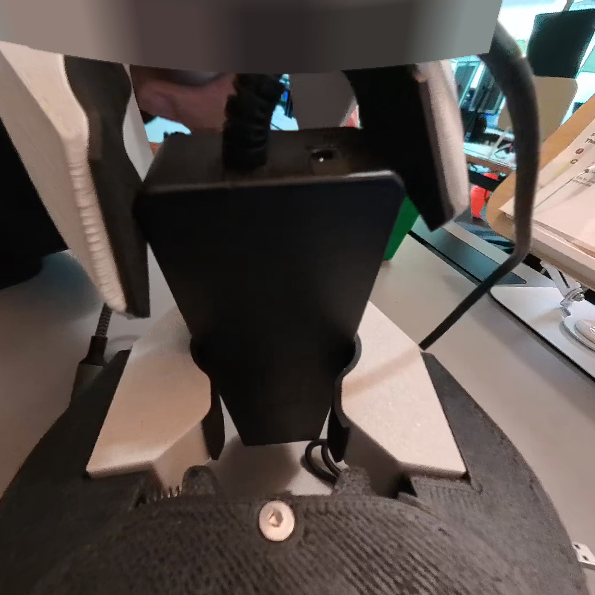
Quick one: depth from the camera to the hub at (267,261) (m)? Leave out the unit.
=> 0.065
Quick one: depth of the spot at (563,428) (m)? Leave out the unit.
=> 0.270
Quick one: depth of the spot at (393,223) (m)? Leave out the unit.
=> 0.063
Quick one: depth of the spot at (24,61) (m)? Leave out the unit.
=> 0.044
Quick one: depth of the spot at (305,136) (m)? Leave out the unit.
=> 0.063
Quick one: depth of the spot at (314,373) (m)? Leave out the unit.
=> 0.102
